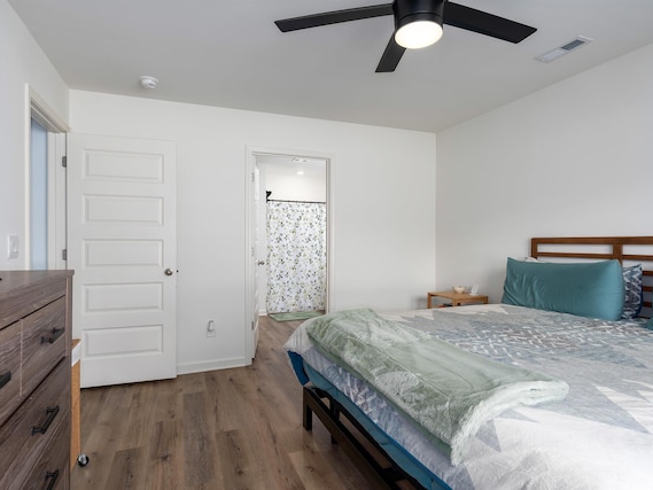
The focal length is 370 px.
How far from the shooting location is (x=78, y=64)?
263 cm

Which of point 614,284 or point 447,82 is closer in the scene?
point 614,284

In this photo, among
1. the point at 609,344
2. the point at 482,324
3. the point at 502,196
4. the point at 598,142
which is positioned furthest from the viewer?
the point at 502,196

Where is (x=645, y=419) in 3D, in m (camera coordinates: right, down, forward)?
(0.83, 0.46, 0.98)

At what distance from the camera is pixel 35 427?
0.97 m

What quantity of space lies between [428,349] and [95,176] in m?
2.90

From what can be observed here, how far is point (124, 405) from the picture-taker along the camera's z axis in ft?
8.78

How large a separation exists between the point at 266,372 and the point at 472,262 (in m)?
2.30

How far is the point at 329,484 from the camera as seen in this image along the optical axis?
5.95 feet

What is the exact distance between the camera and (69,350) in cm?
138

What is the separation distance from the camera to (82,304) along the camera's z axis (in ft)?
9.75

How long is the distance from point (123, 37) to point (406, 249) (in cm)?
322

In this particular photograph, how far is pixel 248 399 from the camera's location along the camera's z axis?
278 centimetres

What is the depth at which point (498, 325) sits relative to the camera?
212 centimetres

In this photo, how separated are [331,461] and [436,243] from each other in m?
2.91

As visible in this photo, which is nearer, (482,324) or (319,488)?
(319,488)

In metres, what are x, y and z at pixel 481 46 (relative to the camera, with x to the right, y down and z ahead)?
(0.99, -1.27, 2.39)

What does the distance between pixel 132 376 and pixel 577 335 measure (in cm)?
317

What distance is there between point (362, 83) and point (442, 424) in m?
2.63

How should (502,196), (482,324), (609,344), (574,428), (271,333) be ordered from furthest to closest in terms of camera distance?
(271,333) > (502,196) > (482,324) > (609,344) > (574,428)

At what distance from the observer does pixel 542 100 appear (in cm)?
308

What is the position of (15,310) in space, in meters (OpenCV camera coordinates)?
(-0.72, 0.15, 0.86)
